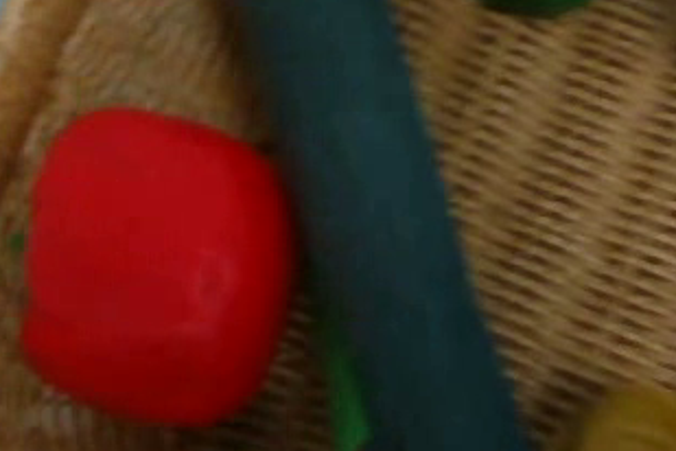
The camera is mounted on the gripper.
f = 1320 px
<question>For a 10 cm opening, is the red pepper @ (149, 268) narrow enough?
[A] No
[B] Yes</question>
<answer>B</answer>
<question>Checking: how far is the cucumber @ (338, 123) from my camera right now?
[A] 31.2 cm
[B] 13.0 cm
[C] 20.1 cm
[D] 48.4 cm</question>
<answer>A</answer>
